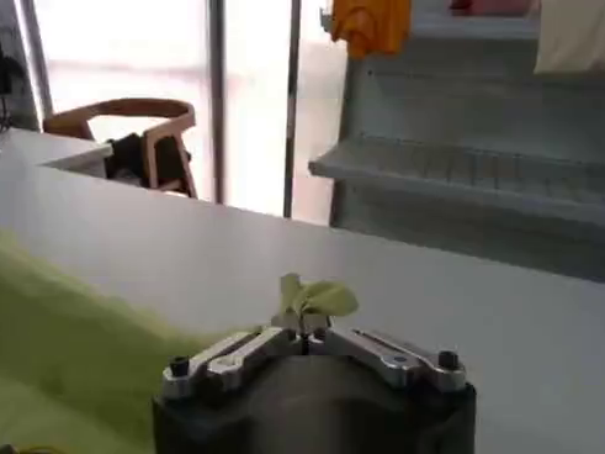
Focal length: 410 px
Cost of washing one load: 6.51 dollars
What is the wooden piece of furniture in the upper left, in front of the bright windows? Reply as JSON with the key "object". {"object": "chair"}
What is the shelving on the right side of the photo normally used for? Storing or displaying things
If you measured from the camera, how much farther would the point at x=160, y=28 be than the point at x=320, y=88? 0.27 metres.
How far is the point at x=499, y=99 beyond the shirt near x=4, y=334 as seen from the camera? 0.97 metres.
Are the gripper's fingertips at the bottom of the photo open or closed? The fingertips are closed together.
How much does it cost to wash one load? Washing one load costs 6.51 dollars.
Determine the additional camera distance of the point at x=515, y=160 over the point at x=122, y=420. 0.96 metres.
